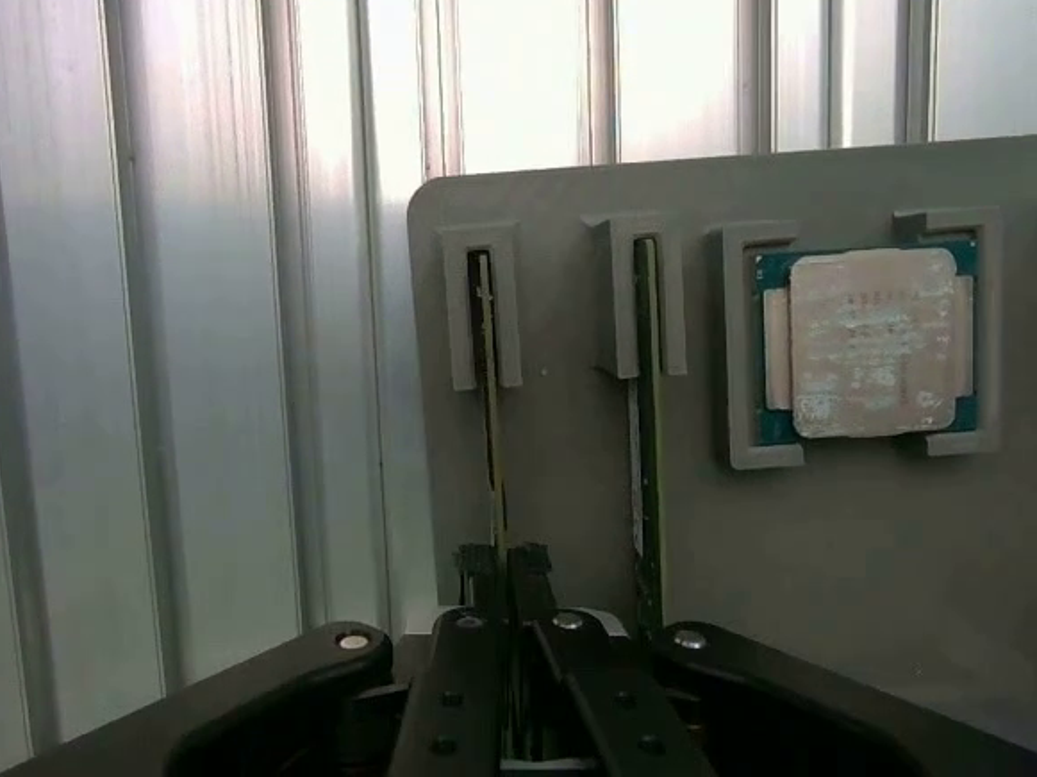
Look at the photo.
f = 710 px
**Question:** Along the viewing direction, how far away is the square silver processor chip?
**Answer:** 16.0 cm.

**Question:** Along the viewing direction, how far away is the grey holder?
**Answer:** 17.6 cm.

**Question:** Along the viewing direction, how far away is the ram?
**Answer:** 15.5 cm.

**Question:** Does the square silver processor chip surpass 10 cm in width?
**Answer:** No.

